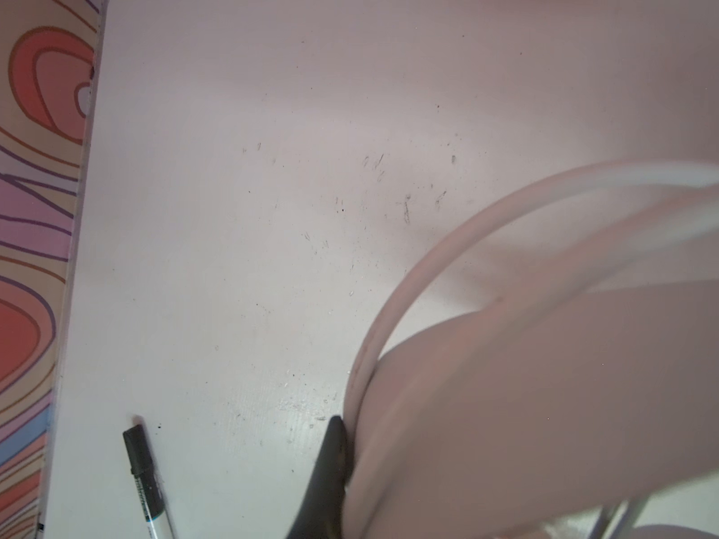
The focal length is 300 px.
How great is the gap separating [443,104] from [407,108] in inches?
1.12

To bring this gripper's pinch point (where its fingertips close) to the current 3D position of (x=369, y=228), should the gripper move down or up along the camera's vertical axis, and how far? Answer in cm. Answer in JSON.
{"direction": "up", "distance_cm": 8.2}

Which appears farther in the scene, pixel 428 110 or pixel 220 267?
pixel 220 267

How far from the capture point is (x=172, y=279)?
280 mm

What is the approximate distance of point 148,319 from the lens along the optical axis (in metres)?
0.286

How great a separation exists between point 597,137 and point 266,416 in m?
0.345

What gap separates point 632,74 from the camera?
22.2cm

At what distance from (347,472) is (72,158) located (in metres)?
0.441

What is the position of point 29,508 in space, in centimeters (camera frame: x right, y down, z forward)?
(-41.2, 27.8, 36.6)

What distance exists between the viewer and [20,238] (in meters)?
0.299

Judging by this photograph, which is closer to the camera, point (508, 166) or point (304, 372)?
point (508, 166)

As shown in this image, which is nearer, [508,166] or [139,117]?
[508,166]

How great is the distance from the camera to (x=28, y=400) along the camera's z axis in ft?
1.109

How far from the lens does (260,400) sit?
10.89 inches

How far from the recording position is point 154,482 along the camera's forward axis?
0.291 metres

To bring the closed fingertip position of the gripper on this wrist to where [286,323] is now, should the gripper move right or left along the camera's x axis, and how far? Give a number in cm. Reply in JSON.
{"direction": "left", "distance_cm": 6.2}

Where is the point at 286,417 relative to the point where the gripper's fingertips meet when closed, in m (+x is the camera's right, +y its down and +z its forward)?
(-0.064, 0.076, 0.180)

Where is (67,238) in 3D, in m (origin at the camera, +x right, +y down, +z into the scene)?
(-0.344, -0.034, 0.342)

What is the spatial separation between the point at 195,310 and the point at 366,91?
9.33 inches

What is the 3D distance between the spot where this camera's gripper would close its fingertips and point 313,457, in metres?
0.213

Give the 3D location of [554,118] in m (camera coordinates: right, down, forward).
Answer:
(0.147, -0.107, 0.231)

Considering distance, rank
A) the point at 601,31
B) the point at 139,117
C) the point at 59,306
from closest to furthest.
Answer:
the point at 601,31, the point at 139,117, the point at 59,306

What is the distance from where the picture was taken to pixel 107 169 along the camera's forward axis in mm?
281

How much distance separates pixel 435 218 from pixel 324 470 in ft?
0.673

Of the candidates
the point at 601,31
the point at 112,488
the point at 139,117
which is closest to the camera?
the point at 601,31

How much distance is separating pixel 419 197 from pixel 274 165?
0.127m

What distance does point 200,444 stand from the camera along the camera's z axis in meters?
0.287
